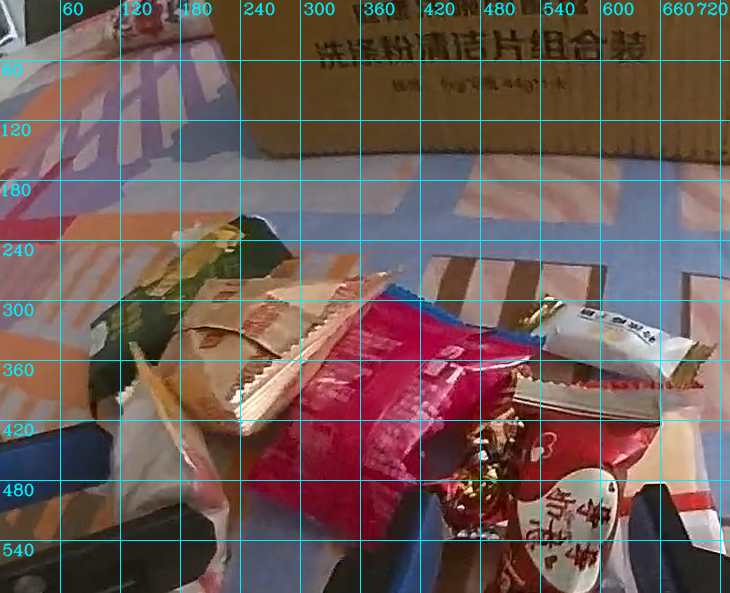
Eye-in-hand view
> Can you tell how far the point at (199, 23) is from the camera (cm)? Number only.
50.5
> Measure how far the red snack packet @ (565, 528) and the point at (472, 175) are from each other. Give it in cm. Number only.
17.0
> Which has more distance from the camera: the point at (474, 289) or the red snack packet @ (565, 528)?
point at (474, 289)
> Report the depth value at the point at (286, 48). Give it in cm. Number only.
25.4
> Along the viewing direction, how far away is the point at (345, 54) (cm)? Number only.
24.7
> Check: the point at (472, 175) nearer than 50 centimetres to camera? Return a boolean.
True
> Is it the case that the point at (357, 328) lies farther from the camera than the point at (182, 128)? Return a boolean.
False
